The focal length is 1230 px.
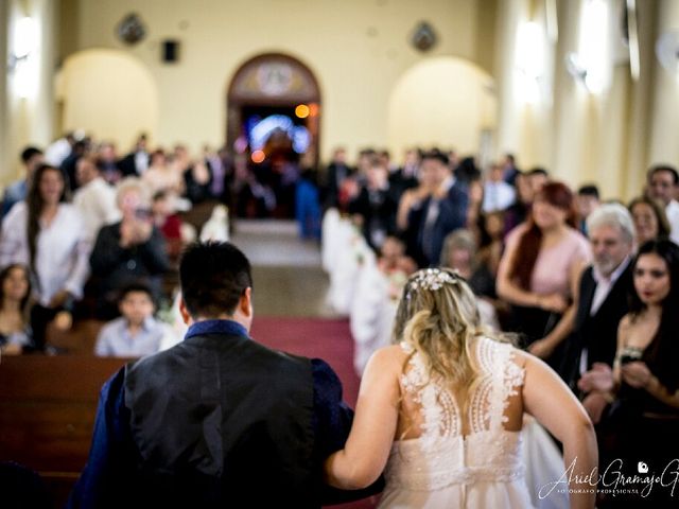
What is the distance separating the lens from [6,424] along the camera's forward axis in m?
5.25

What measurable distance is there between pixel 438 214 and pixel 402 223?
125cm

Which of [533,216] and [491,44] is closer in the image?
[533,216]

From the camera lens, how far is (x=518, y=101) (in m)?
21.2

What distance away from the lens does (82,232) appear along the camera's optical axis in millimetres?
8555

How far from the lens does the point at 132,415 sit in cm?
309

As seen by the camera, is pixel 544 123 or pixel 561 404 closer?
pixel 561 404

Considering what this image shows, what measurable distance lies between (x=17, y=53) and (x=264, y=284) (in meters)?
6.42

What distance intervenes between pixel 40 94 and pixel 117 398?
18.7 metres

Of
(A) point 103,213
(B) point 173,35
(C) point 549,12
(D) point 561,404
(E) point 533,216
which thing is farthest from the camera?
(B) point 173,35

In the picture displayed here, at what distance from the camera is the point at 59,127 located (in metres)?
23.0

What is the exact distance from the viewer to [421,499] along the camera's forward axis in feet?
11.2

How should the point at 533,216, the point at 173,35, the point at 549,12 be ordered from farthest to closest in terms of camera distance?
the point at 173,35
the point at 549,12
the point at 533,216

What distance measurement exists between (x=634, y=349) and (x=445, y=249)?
3.16m

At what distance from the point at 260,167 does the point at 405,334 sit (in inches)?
886

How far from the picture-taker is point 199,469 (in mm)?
3061

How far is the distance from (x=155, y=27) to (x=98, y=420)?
20620 millimetres

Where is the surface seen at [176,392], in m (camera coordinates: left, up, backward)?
(0.41, -0.35, -3.08)

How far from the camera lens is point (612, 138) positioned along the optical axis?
46.3 feet

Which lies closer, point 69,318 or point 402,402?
point 402,402

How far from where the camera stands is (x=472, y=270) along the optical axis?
869 centimetres

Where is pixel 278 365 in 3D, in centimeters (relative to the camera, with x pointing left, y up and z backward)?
(15, -28, -312)

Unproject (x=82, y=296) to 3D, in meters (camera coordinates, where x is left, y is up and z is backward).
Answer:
(1.84, -0.30, -8.80)
